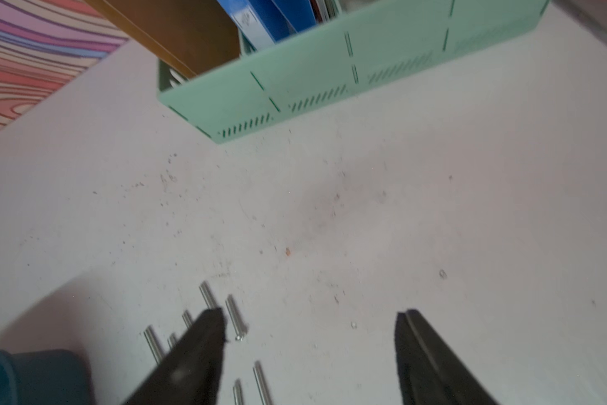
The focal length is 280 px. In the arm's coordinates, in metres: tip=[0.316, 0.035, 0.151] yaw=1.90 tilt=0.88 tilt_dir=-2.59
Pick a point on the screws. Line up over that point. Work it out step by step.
Screws: at (235, 318)
Where the gripper would land: (365, 306)
Gap right in the image ≈ -0.113 m
Gap up in the image ≈ -0.011 m
Image right, in the arm's axes = (cos(yaw), sin(yaw)) = (cos(1.90), sin(1.90)) = (-0.323, 0.946)
Image up, in the arm's axes = (-sin(yaw), cos(yaw)) = (-0.946, -0.323)
Move = gap right · image right + gap up · image up = -0.113 · (-0.323, 0.946) + (-0.011) · (-0.946, -0.323) = (0.047, -0.103) m
Goal = tip + move = (0.316, 0.035) + (0.047, -0.103) = (0.363, -0.068) m
Length of the move = √(0.047² + (-0.103)²) = 0.113 m
Already lined up (within 0.02 m)? 0.113 ≥ 0.02, so no
